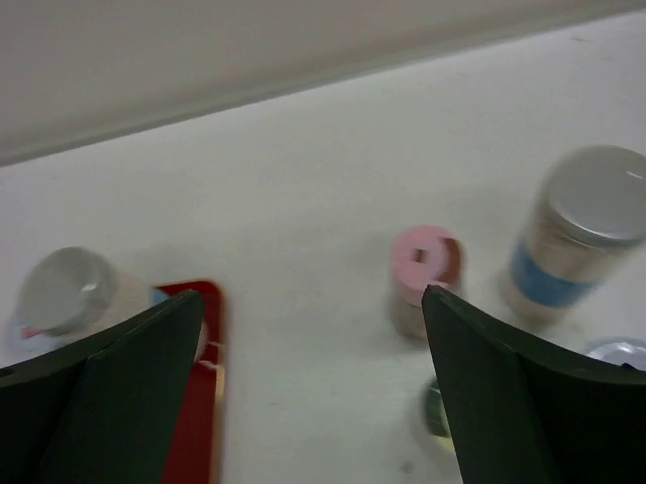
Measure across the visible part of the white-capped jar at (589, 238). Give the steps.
Real span: about 5.5 cm
Edge pixels: (532, 213), (624, 254)
Span in the image = sqrt((624 - 532)^2 + (254 - 213)^2) = 101 px
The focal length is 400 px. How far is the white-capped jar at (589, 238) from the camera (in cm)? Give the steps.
Depth = focal length * real span / span in the image = 400 * 5.5 / 101 = 21.8 cm
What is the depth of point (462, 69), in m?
0.473
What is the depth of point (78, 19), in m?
0.429
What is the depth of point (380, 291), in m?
0.367
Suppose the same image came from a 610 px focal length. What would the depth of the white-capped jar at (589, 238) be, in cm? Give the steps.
Depth = focal length * real span / span in the image = 610 * 5.5 / 101 = 33.2 cm
